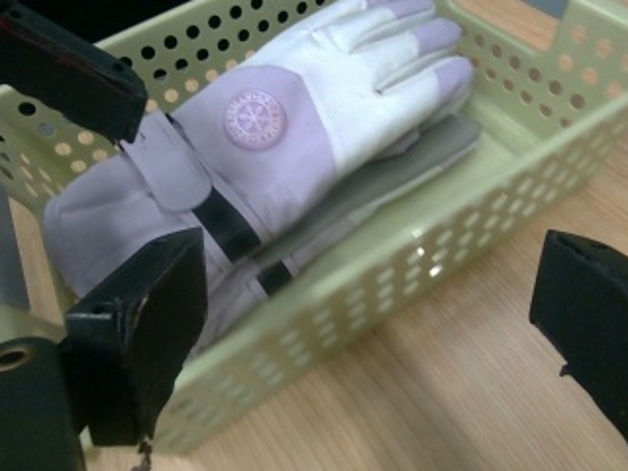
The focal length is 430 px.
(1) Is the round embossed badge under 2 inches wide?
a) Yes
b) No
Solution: a) Yes
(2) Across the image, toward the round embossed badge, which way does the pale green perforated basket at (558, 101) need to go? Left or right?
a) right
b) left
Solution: b) left
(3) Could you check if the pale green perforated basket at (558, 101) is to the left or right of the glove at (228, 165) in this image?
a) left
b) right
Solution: b) right
